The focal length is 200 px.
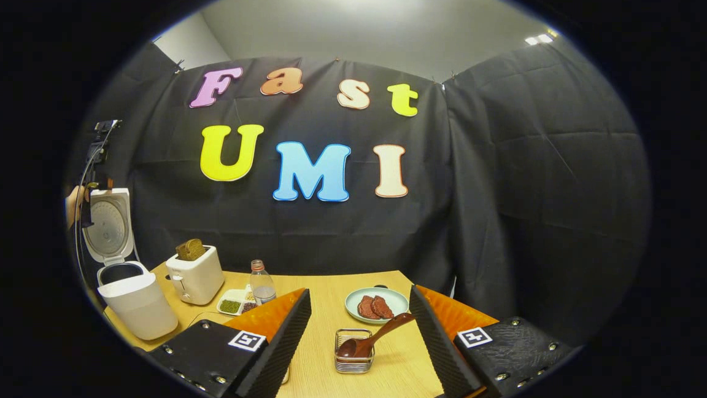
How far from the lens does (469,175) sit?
2.783 feet

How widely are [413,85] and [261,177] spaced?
1.10 meters

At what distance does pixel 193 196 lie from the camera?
0.75 metres

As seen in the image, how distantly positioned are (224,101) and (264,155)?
1.509 feet

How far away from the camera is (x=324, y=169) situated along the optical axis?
897 millimetres

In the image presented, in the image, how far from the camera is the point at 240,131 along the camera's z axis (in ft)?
2.63

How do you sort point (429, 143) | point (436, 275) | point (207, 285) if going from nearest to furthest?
point (207, 285), point (436, 275), point (429, 143)

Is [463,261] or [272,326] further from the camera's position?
[463,261]

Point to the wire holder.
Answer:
[353,363]

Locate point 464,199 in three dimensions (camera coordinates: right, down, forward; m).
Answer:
(0.525, 0.001, 0.839)

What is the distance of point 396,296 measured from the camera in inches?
22.42

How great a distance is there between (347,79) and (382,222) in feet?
3.02

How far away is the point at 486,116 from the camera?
2.513 ft

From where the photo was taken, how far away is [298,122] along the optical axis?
2.891 ft

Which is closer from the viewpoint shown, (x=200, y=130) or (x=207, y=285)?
(x=207, y=285)

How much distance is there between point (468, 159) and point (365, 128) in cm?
55.5

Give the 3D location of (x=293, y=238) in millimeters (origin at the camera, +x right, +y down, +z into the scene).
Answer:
(-271, 198, 854)

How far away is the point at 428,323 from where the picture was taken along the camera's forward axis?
3.52 inches
